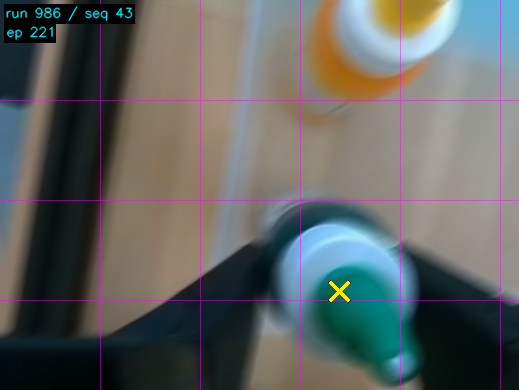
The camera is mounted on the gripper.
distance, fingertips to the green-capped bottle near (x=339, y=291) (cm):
3.6
